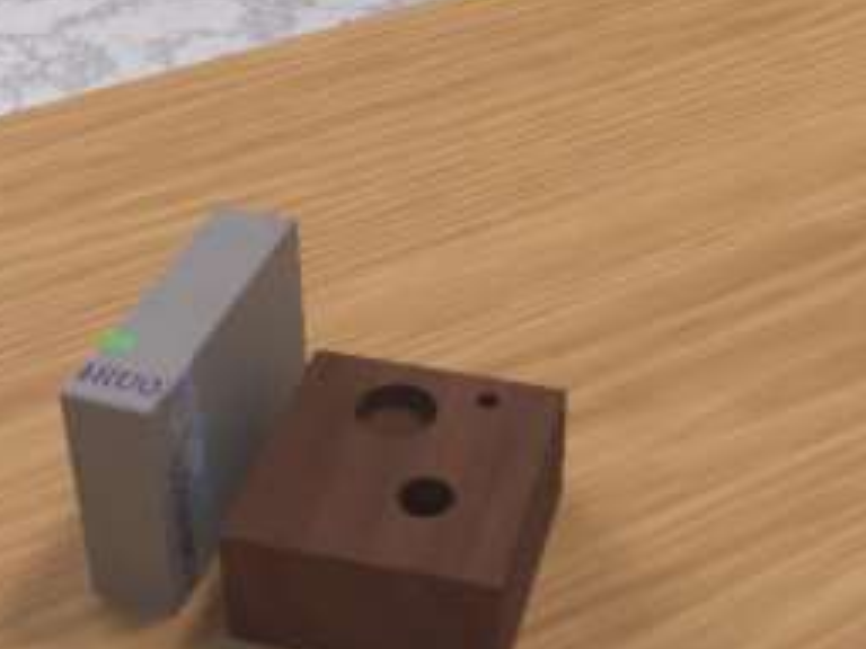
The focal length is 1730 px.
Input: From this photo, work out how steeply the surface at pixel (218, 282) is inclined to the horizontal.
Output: 1°
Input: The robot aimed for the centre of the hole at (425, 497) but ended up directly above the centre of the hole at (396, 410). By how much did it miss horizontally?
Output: 4 cm
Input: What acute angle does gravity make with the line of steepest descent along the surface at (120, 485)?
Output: 0°
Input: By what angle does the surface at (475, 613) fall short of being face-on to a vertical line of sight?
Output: 90°
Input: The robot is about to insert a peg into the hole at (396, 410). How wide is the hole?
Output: 2 cm
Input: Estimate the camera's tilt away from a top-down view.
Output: 52°
